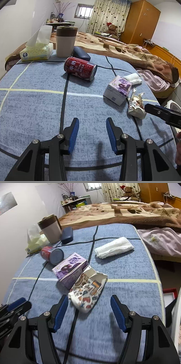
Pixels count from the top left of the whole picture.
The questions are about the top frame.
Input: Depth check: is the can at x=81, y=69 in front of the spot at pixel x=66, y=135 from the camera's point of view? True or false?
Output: false
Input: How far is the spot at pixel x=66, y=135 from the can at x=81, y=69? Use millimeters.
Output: 173
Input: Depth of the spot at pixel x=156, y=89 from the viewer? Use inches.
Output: 23.6
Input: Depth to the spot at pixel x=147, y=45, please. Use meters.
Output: 1.483
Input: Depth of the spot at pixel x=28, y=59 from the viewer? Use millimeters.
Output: 267
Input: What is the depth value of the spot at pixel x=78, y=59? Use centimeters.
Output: 22.8
